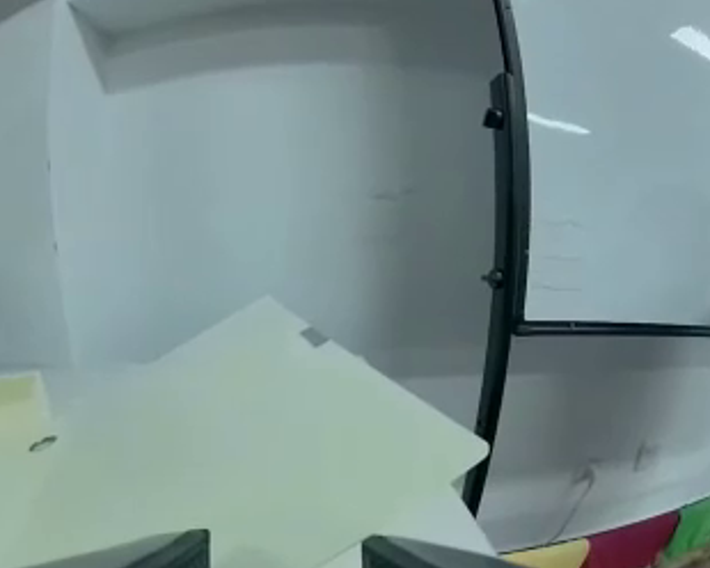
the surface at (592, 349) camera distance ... 79 cm
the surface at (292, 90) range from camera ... 66 cm
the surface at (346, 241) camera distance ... 70 cm
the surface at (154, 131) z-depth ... 62 cm
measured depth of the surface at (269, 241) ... 67 cm
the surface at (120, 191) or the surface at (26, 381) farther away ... The surface at (120, 191)
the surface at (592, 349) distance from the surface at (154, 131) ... 110 cm
